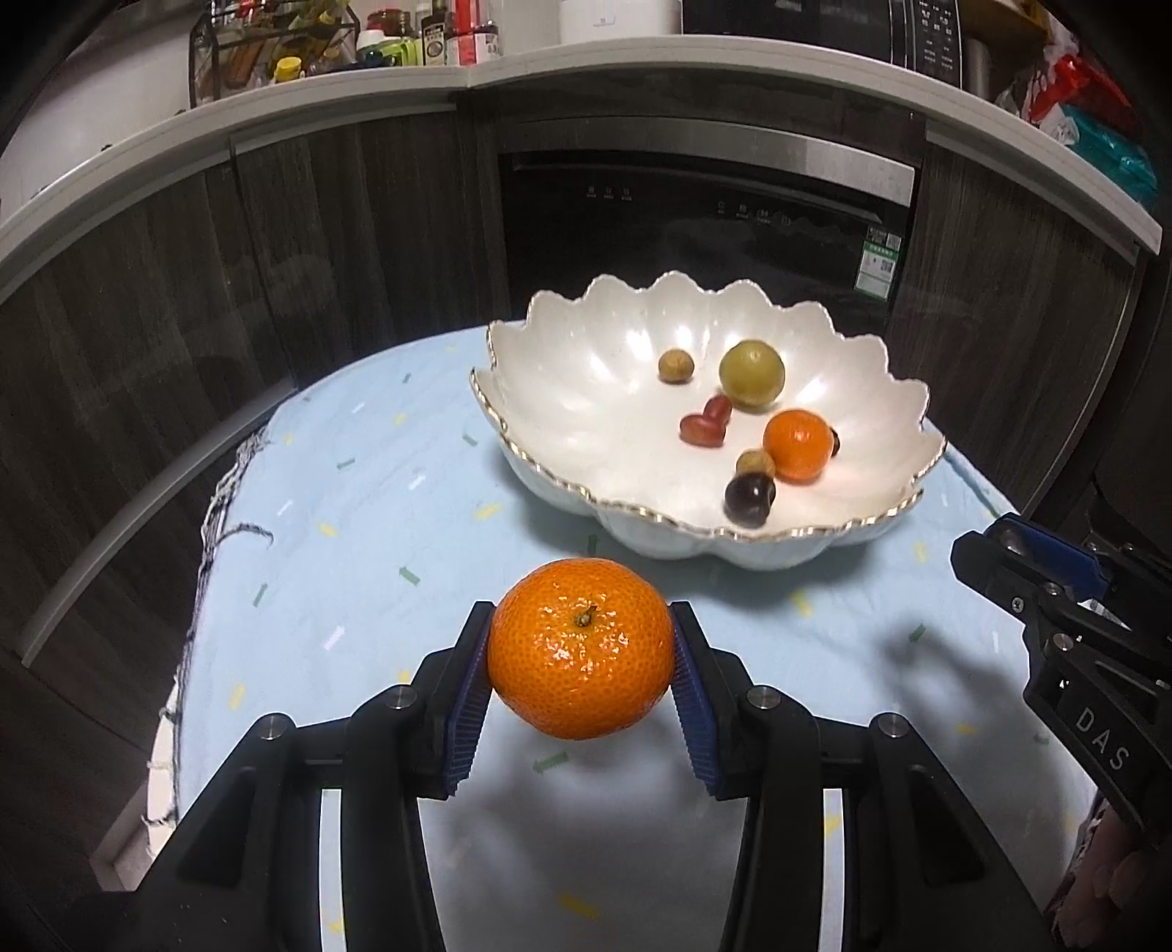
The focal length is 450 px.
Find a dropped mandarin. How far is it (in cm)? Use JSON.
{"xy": [584, 636], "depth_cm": 9.1}
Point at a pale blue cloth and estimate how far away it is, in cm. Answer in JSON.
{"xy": [380, 484], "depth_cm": 26.7}
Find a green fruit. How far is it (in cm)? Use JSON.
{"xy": [751, 368], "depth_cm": 28.0}
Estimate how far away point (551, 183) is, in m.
0.543
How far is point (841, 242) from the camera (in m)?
0.391
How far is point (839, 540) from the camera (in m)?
0.176
